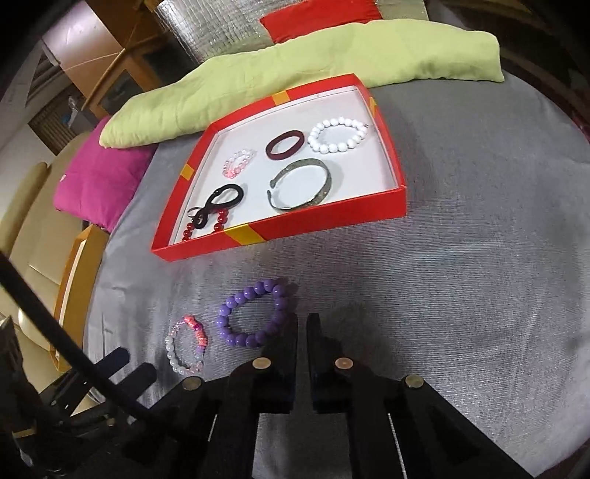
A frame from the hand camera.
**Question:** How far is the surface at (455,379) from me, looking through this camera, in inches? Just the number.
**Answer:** 3.8

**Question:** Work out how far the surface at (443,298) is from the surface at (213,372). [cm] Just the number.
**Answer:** 17.6

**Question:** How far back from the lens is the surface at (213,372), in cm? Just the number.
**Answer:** 15.6

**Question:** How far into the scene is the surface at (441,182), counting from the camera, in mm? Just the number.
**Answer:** 153

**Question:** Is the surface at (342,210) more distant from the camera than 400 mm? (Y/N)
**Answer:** N

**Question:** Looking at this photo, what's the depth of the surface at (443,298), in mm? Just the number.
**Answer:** 119

